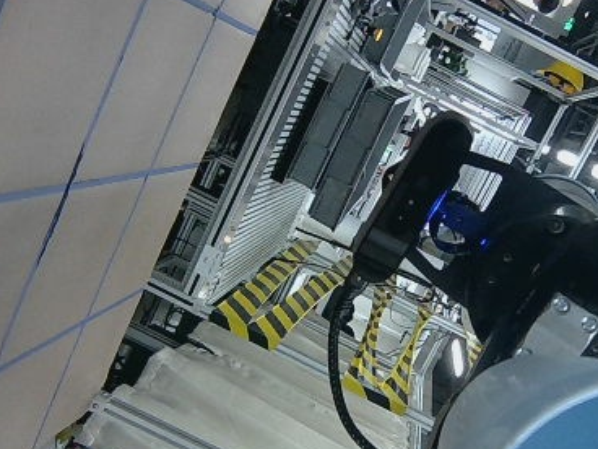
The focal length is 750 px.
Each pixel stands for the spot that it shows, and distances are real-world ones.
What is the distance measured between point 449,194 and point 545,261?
62 mm

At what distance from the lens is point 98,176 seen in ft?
3.047

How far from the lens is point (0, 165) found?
27.81 inches

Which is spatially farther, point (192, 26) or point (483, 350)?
point (192, 26)

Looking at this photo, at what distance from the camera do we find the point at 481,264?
1.010ft

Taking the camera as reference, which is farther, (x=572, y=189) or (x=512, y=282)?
(x=572, y=189)

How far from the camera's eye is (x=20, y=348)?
3.147 feet

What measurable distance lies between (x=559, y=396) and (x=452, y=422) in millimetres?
49

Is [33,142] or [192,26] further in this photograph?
[192,26]

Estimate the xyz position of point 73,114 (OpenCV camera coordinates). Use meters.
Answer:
(-0.223, -0.109, 0.795)

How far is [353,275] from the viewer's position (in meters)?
0.364

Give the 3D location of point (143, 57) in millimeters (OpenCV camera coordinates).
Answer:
(-174, -188, 894)

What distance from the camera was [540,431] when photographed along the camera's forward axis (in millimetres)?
199

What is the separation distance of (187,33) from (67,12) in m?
0.304

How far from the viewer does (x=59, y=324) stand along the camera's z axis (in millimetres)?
1050

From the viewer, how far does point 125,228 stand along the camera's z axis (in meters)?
1.119

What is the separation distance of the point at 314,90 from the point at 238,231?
0.437 meters

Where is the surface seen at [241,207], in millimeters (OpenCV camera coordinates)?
(-150, -44, 2024)

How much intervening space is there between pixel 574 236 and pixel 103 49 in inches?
24.68

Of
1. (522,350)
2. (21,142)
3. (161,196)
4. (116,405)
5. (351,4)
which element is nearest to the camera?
(522,350)

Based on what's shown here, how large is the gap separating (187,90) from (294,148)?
41.83 inches

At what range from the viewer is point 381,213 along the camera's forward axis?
33.5 centimetres

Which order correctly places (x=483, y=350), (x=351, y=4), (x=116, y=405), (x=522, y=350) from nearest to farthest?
(x=522, y=350)
(x=483, y=350)
(x=116, y=405)
(x=351, y=4)
